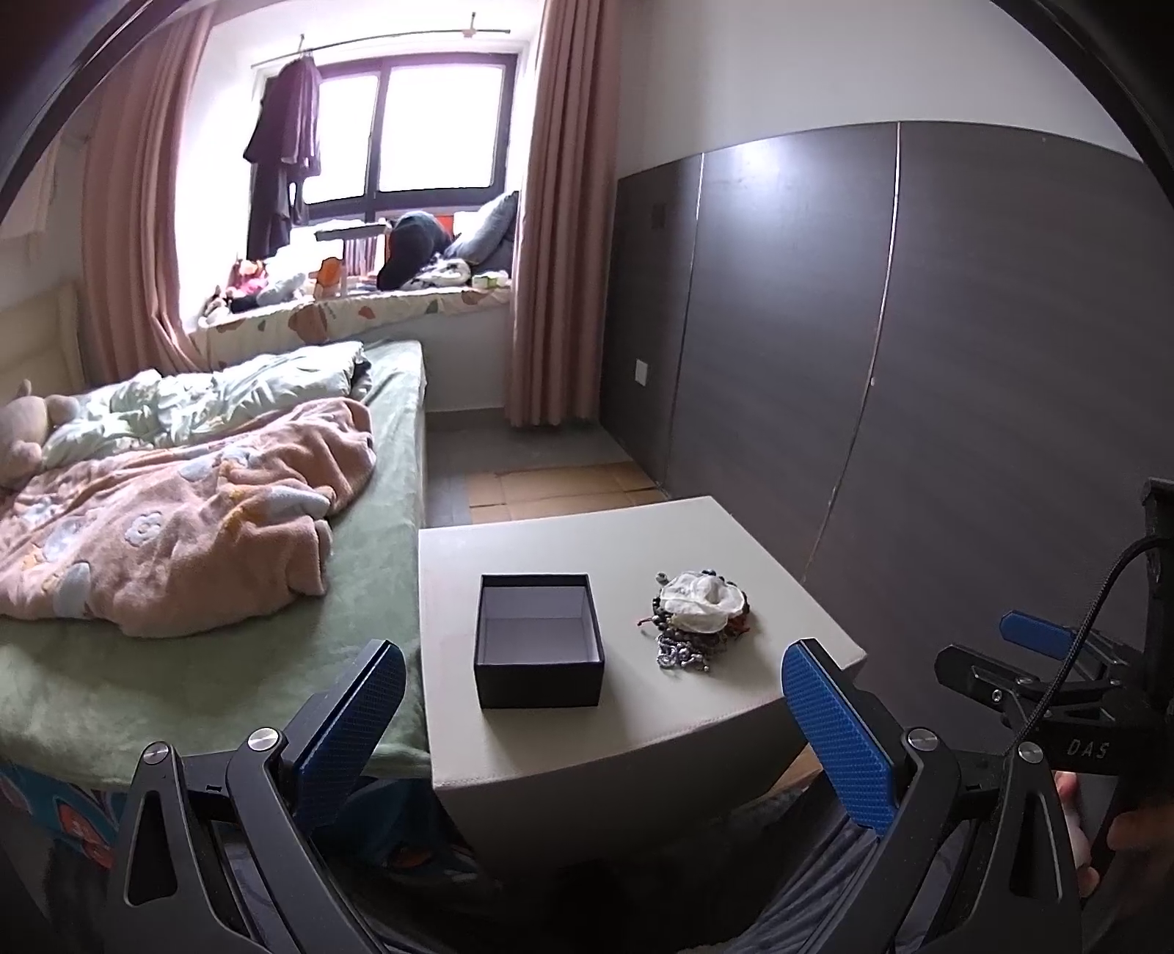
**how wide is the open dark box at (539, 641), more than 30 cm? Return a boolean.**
false

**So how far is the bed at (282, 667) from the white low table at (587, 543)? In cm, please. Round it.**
distance from the bed at (282, 667) to the white low table at (587, 543) is roughly 40 cm

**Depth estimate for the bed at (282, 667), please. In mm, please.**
The distance between the lens and the bed at (282, 667) is 352 mm.

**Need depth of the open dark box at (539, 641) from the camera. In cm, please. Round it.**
Looking through the camera, the open dark box at (539, 641) is about 37 cm away.

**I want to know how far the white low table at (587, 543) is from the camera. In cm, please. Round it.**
The z-distance from the camera to the white low table at (587, 543) is 58 cm.

